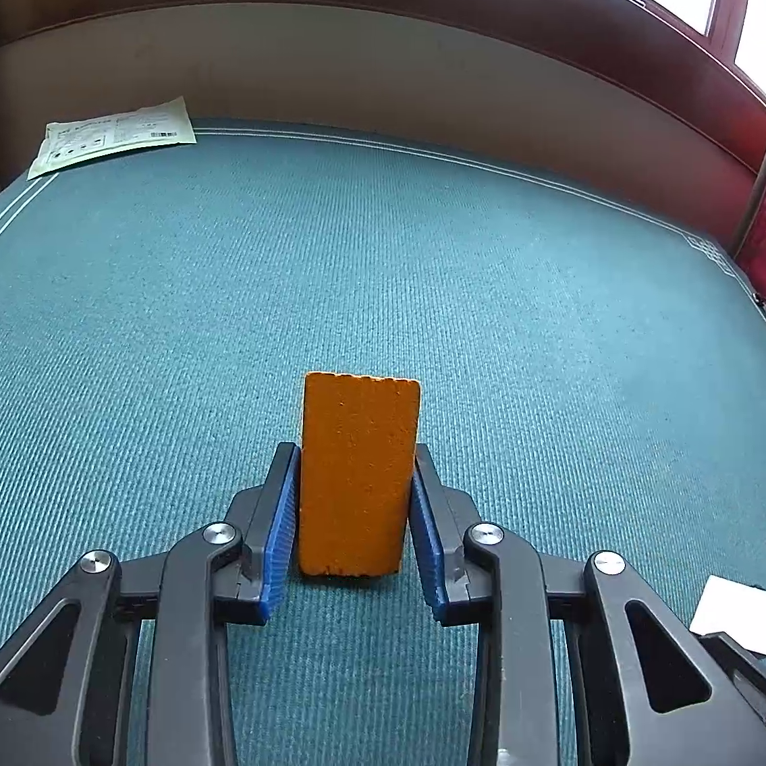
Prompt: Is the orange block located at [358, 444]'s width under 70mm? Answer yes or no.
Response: yes

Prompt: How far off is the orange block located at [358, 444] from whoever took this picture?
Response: 103mm

